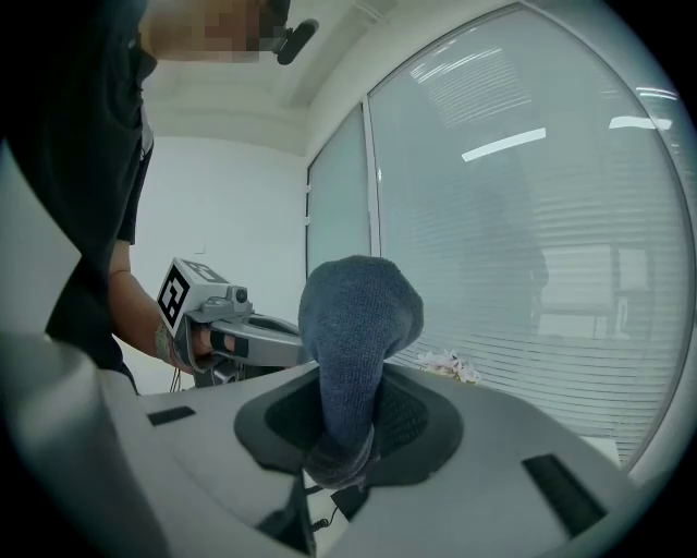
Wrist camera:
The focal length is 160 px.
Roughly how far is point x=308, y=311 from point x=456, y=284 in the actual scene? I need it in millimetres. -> 518 mm
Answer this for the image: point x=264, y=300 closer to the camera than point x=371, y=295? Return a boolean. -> False
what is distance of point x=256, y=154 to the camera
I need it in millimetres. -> 1199 mm
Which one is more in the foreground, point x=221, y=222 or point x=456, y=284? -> Point x=456, y=284
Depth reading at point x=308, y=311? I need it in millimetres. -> 92 mm
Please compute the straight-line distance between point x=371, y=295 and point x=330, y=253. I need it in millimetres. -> 1054 mm
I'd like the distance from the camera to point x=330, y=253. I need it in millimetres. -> 1107 mm
